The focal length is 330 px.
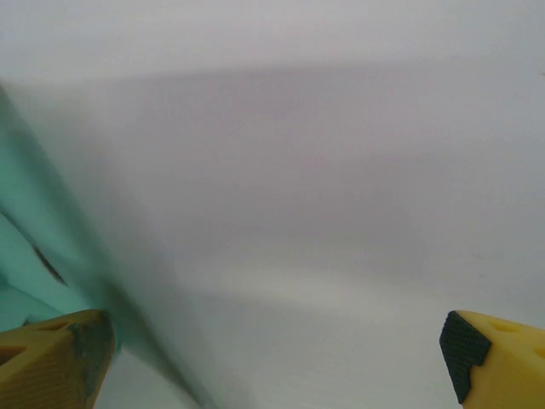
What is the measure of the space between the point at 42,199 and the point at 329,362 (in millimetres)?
269

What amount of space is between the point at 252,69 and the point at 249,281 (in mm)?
175

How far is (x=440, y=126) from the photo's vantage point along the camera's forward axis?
219 mm

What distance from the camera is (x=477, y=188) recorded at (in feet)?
0.66

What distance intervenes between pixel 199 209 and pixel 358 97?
0.14 metres

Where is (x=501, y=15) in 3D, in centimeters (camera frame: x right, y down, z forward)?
(16.3, -13.6, 23.7)

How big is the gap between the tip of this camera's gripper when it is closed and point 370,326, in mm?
114

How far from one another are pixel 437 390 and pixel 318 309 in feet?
0.24

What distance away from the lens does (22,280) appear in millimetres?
261

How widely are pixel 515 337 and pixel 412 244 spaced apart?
12.7 cm

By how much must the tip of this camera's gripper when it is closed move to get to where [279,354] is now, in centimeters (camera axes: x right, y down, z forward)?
(0.2, 5.3, 10.1)

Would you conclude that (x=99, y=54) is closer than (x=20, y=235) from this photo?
No

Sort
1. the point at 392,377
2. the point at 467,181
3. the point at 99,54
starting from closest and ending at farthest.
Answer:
the point at 392,377 → the point at 467,181 → the point at 99,54

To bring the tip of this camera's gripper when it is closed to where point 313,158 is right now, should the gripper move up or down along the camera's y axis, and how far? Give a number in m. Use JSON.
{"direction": "up", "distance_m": 0.067}

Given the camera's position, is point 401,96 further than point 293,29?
No

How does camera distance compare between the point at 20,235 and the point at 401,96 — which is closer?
the point at 401,96

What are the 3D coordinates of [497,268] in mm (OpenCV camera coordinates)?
(124, 36, 182)

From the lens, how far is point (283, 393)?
18.7 centimetres

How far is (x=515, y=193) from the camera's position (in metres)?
0.19

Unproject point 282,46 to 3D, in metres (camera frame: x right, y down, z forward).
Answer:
(0.007, -0.133, 0.279)

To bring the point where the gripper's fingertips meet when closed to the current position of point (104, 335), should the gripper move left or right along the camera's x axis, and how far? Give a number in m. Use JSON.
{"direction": "left", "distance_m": 0.049}

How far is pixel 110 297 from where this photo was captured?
236mm

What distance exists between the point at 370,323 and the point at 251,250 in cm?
8.6

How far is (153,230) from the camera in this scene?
0.810 feet

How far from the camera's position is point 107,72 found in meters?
0.32

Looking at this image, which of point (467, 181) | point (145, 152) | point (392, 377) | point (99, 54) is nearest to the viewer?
point (392, 377)

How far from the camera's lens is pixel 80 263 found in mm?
253
